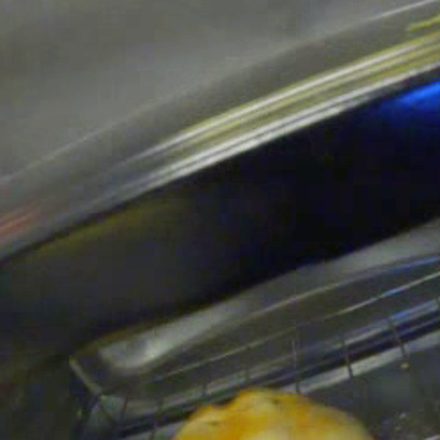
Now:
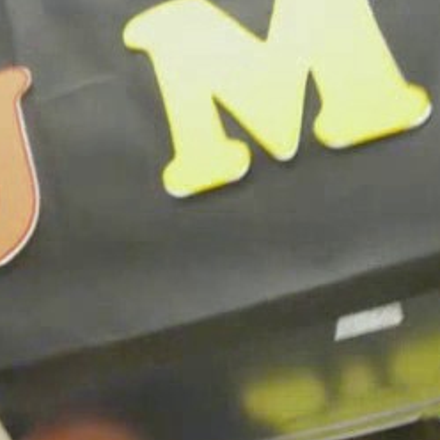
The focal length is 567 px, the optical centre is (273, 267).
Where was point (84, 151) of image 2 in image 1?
out of view
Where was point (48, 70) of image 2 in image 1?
out of view
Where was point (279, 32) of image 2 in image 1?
out of view
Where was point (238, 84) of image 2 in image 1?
out of view
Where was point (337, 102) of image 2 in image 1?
out of view
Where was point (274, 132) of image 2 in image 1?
out of view
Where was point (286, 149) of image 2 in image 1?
out of view
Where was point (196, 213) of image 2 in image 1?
out of view
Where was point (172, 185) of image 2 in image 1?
out of view
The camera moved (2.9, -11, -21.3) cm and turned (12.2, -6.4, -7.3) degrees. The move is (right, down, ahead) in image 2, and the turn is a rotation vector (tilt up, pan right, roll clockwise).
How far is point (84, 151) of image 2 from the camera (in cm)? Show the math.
In image 1: out of view, so can't triangulate
Depth ≈ 73.0 cm
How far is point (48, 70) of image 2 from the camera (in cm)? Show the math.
In image 1: out of view, so can't triangulate
Depth ≈ 73.4 cm
